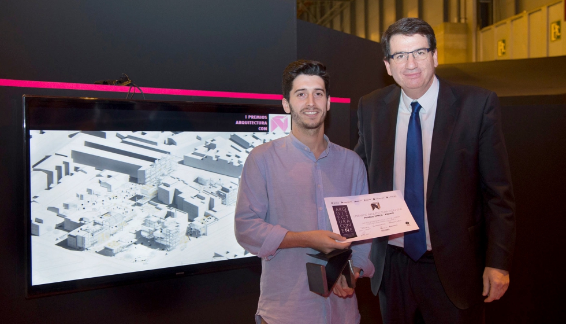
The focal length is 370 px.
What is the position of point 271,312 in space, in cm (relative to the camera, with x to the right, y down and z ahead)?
(-5, 62, 153)

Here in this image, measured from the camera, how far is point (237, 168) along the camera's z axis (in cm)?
208

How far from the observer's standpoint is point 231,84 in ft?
7.44

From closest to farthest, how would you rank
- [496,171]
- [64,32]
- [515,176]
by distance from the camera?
[496,171] → [64,32] → [515,176]

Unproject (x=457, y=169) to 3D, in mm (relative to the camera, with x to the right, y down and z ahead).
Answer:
(741, 33, 1575)

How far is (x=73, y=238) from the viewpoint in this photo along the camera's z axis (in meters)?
1.72

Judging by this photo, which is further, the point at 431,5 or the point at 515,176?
the point at 431,5

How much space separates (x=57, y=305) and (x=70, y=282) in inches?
8.1

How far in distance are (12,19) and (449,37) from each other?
8142 millimetres

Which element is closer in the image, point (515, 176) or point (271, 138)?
point (271, 138)

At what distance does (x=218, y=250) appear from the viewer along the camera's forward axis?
2.04 m

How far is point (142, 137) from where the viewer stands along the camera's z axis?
6.03 ft

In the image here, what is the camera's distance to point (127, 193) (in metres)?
1.81

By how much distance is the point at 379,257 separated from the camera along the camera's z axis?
1724 mm

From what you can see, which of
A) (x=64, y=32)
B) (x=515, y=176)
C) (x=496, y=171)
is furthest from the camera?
(x=515, y=176)

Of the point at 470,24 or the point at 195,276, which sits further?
the point at 470,24

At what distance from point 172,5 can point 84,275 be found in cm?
149

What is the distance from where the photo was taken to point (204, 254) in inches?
79.2

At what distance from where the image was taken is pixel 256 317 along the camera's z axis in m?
1.61

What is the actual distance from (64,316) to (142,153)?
89 centimetres

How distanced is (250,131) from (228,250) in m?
0.68

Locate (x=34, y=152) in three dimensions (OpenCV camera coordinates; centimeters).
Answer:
(-108, -4, 161)

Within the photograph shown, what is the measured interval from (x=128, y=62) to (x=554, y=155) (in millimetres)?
3320
